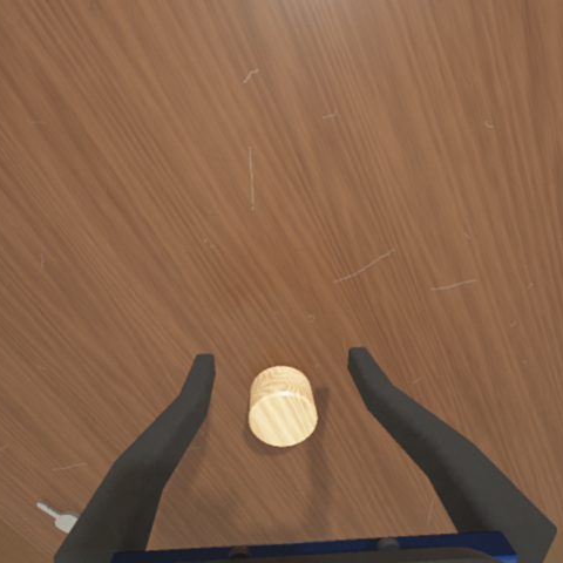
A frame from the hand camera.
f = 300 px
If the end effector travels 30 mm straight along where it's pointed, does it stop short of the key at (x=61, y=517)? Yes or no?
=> Yes.
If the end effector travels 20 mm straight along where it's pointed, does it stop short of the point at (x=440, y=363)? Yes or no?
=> Yes.
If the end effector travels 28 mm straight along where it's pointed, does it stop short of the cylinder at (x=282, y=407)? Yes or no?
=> No.
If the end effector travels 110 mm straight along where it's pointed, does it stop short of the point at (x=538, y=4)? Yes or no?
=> No.
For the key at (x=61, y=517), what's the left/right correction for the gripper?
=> My estimate is 0.184 m to the left.
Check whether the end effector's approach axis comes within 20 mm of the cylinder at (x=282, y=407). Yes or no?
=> No.
